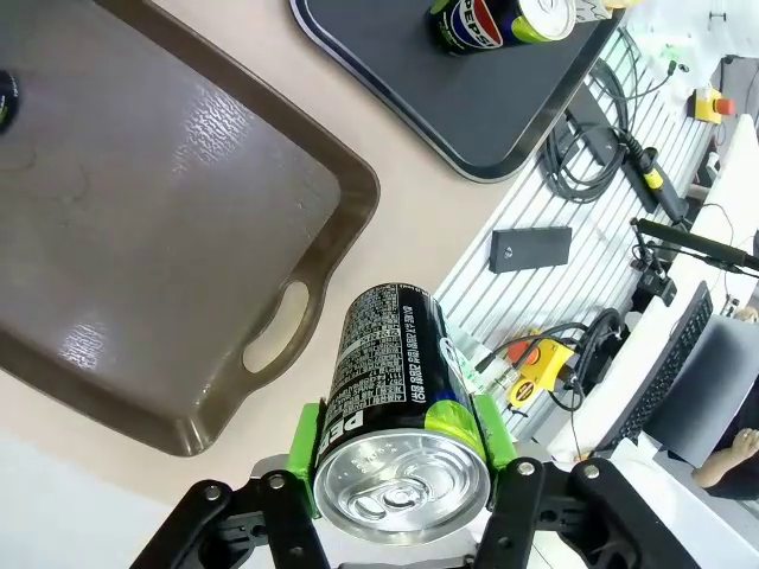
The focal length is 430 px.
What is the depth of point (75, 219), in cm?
24.4
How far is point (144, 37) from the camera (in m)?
0.217
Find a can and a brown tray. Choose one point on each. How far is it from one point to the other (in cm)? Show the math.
Can: at (401, 479), depth ≈ 11.4 cm
Brown tray: at (164, 213), depth ≈ 27.2 cm
Gap across the image ≈ 20.0 cm
Depth gap = 27.2 − 11.4 = 15.8 cm
Distance = √(gap across the image² + depth gap²) = √(20.0² + 15.8²) = 25.5 cm
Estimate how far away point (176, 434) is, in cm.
33.0
